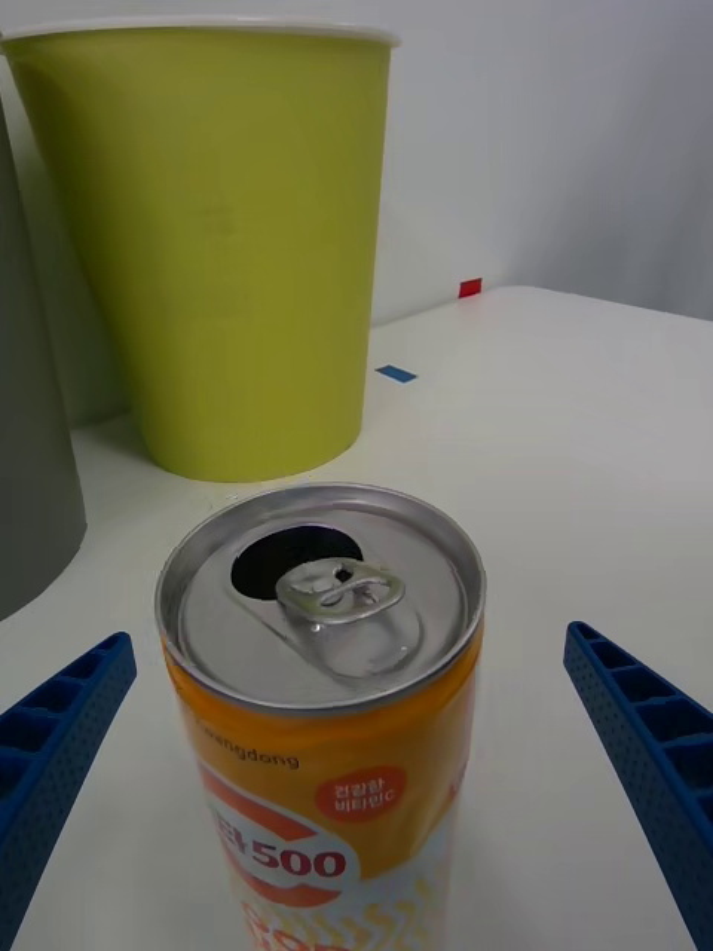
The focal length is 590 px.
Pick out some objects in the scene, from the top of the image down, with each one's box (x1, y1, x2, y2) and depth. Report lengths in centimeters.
- yellow-green paper cup: [3, 18, 394, 481]; 26.4 cm
- red tape piece: [459, 278, 483, 299]; 69.2 cm
- blue tape piece: [376, 364, 417, 383]; 51.2 cm
- orange soda can: [156, 483, 486, 951]; 8.5 cm

